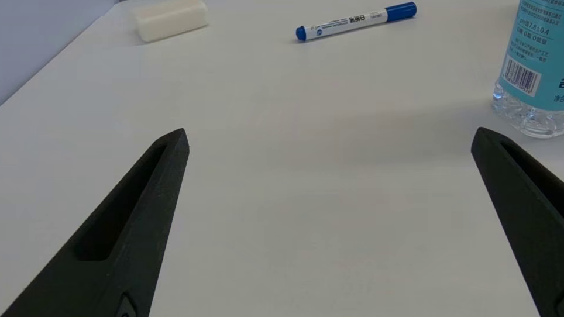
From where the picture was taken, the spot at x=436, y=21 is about 41.6 cm away.
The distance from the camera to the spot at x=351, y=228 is 21.6 cm.
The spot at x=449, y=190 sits 22.6 cm from the camera.
